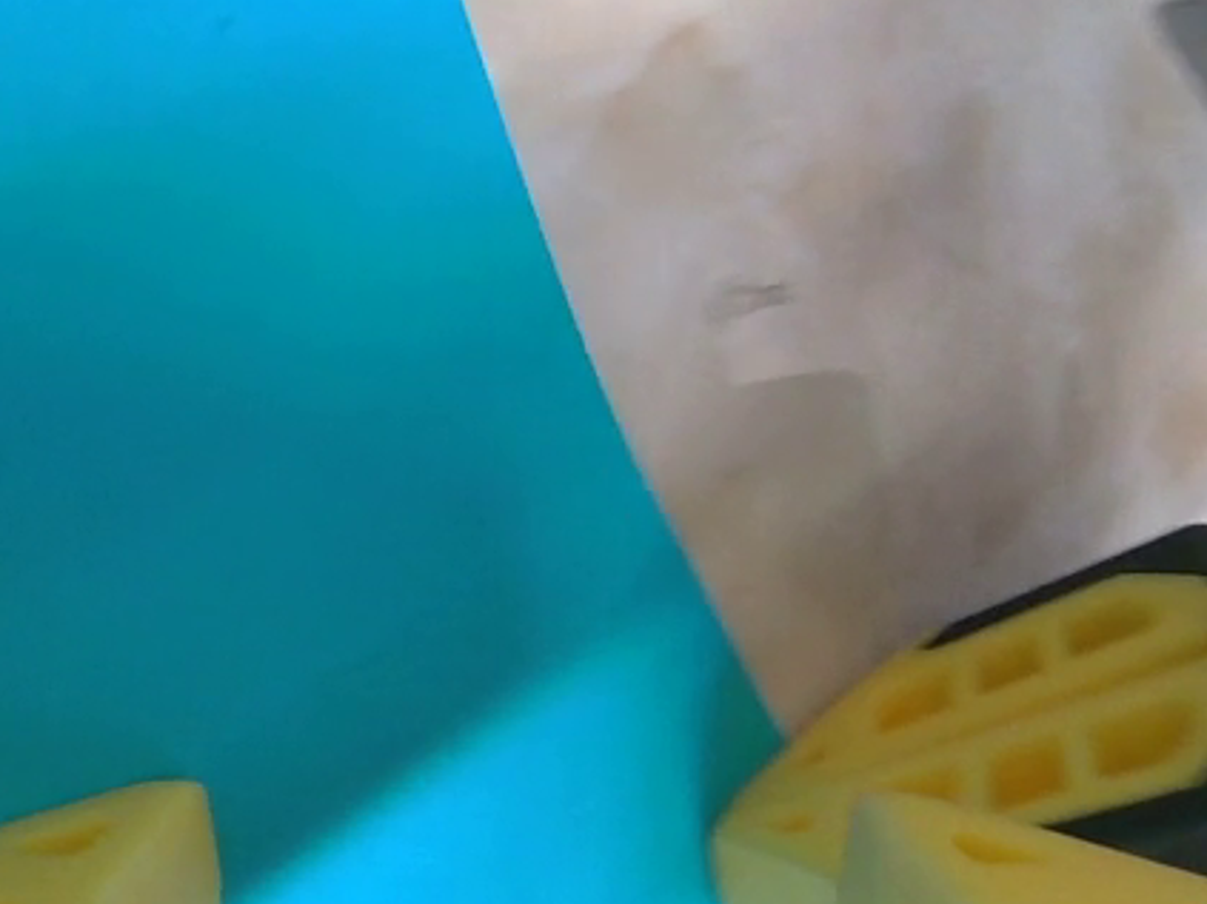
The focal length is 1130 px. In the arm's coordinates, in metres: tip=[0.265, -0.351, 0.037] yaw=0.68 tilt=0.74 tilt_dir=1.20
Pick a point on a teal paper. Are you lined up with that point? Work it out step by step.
Teal paper: pixel (118, 414)
Spot straight below the gripper: (401, 763)
Offset right in the picture ≈ -0.025 m
Offset up in the picture ≈ 0.036 m
Picture right, in the arm's axes = (cos(yaw), sin(yaw)) = (cos(0.68), sin(0.68)) = (0.778, 0.629)
Picture up, in the arm's axes = (-sin(yaw), cos(yaw)) = (-0.629, 0.778)
Move = offset right × picture right + offset up × picture up = -0.025 × (0.778, 0.629) + 0.036 × (-0.629, 0.778) = (-0.042, 0.012) m
New position = tip + move = (0.265, -0.351) + (-0.042, 0.012) = (0.223, -0.339) m
Length of the move = √((-0.042)² + 0.012²) = 0.044 m
Lined up (within 0.02 m)? 0.044 ≥ 0.02, so no
